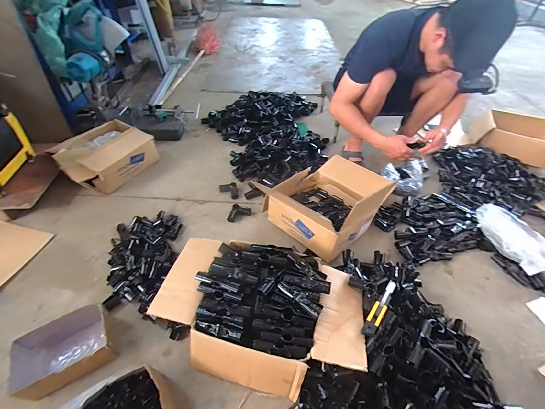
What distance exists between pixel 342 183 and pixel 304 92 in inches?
47.63

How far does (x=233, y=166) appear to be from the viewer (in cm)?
131.6

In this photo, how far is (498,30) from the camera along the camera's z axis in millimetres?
785

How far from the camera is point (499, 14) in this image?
0.77 meters

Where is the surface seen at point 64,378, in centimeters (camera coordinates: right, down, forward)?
(-52.7, 44.1, 65.5)

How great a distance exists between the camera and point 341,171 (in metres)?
1.19

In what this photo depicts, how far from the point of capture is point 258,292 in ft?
2.34

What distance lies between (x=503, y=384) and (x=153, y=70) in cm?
265.9

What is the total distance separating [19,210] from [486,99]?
9.761 ft

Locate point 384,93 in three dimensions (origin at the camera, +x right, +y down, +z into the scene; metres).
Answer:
(0.466, -0.461, 1.075)

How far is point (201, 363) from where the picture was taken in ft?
2.27

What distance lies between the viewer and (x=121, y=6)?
211.3 cm

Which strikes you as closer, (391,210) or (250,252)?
(250,252)

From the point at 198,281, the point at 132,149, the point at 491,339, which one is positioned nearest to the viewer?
the point at 198,281

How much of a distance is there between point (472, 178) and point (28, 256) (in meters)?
2.00

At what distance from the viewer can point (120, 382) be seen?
2.072 feet

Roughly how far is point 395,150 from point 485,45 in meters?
0.42

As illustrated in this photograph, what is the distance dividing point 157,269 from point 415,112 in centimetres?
135.4

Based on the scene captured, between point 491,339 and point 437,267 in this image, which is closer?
point 491,339

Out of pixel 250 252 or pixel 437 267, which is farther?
pixel 437 267

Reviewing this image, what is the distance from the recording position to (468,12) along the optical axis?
2.645 feet

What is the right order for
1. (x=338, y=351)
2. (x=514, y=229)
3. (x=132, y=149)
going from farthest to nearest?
1. (x=132, y=149)
2. (x=514, y=229)
3. (x=338, y=351)

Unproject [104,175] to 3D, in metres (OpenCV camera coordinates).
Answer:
(-0.725, -0.126, 1.113)
